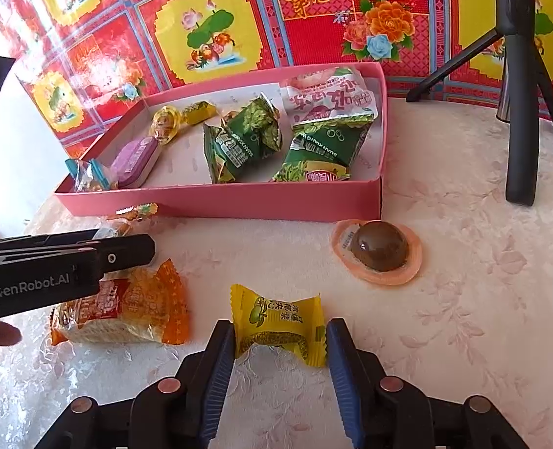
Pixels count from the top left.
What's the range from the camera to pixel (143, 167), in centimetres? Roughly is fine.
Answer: 24
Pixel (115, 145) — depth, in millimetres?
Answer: 298
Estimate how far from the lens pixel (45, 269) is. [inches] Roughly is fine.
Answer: 3
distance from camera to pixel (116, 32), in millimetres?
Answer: 260
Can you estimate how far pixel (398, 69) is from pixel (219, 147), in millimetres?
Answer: 180
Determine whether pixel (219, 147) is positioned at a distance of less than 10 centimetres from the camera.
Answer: no
